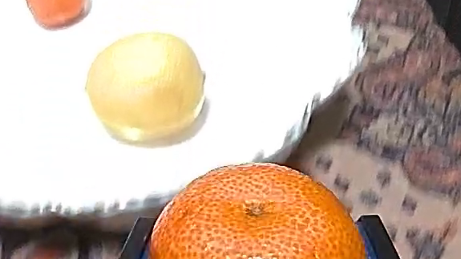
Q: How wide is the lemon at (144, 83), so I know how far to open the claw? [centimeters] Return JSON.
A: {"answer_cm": 5.7}
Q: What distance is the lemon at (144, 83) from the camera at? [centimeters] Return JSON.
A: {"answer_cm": 22.4}
